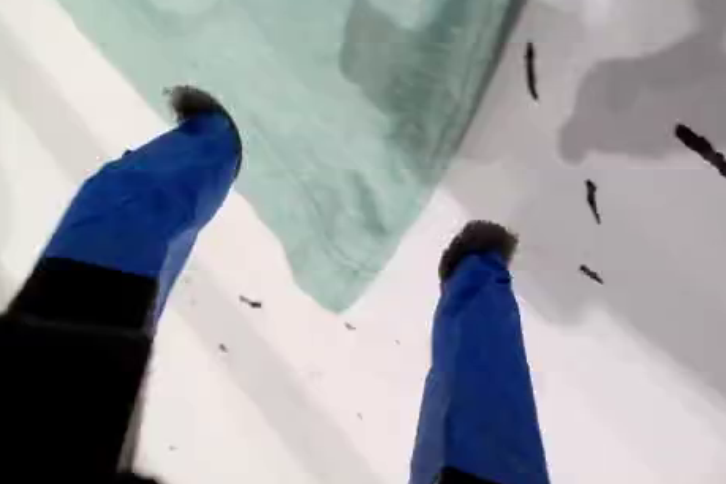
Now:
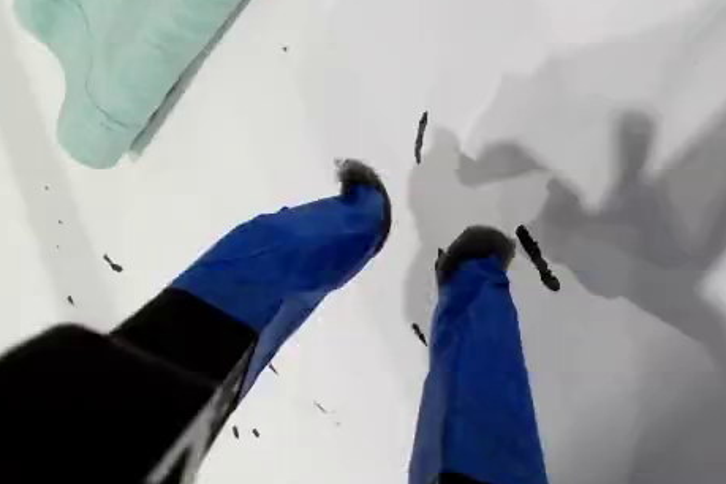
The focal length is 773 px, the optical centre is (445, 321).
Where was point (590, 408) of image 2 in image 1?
out of view
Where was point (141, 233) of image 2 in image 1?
[281, 293]
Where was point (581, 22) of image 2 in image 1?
out of view
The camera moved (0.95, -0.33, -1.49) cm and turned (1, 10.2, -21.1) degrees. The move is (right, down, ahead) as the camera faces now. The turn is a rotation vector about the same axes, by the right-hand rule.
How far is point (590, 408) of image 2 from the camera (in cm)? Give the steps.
In image 1: out of view, so can't triangulate
Depth ≈ 17.6 cm
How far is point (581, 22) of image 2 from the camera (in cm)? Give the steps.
In image 1: out of view, so can't triangulate
Depth ≈ 15.6 cm
